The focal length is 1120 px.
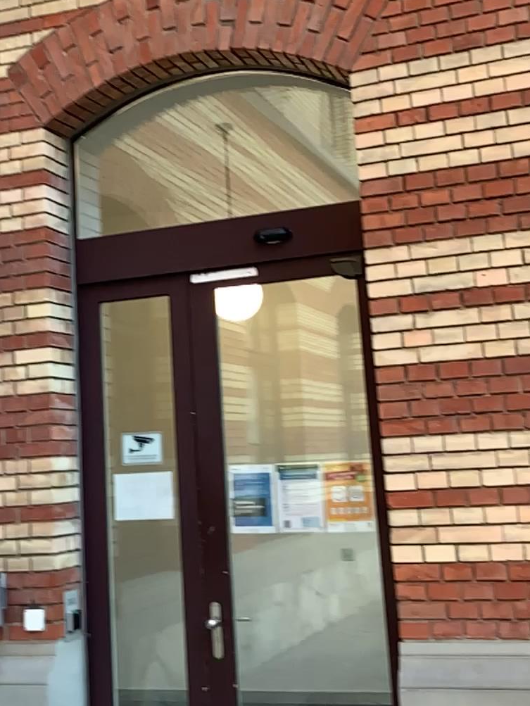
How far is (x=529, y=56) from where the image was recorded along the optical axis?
4.52 m

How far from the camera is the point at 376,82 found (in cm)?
472

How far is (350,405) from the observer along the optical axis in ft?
16.5

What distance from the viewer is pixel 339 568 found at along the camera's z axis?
502 cm

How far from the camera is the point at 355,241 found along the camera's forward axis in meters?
4.75

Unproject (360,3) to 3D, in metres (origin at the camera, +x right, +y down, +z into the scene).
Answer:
(0.42, -1.51, 4.76)

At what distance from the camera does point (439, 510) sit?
4518mm

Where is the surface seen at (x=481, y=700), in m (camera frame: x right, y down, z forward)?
(0.80, 1.27, 4.33)

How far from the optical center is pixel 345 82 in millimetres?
4798

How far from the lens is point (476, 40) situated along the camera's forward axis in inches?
181

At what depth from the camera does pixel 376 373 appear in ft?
15.2

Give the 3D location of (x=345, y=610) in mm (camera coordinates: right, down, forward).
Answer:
(343, 1112, 5027)
